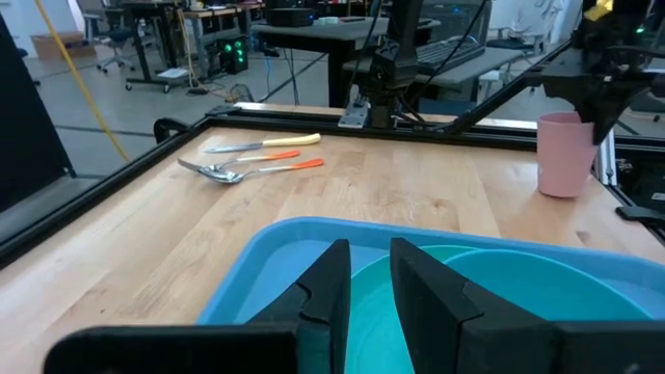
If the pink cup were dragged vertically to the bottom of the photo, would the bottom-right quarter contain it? yes
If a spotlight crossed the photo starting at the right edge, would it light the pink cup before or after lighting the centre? before
